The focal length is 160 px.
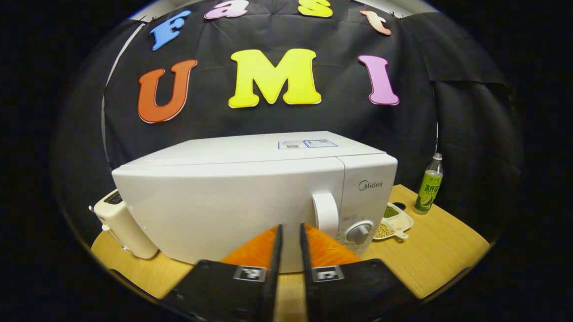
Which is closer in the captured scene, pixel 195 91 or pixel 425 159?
pixel 195 91

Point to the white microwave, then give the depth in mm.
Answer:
[236,196], 137 mm

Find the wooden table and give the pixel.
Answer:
[439,246]

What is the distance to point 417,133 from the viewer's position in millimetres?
550

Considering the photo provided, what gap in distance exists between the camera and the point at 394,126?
0.567 meters

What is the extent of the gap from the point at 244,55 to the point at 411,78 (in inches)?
31.04

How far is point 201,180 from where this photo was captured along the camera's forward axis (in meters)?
0.129

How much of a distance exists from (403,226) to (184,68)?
0.929 m

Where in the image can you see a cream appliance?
(122, 225)

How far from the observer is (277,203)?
0.142 metres

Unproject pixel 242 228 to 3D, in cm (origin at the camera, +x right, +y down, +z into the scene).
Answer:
(-4.8, 8.1, 15.0)

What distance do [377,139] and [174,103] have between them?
823 millimetres

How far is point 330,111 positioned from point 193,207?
54.5 centimetres

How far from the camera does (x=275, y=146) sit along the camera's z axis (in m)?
0.210

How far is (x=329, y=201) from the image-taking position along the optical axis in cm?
13.6

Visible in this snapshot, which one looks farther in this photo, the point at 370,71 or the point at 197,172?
the point at 370,71

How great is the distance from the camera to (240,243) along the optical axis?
15.9cm

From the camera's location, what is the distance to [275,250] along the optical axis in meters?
0.097

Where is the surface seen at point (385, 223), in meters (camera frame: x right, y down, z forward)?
(0.245, 0.178, 0.310)
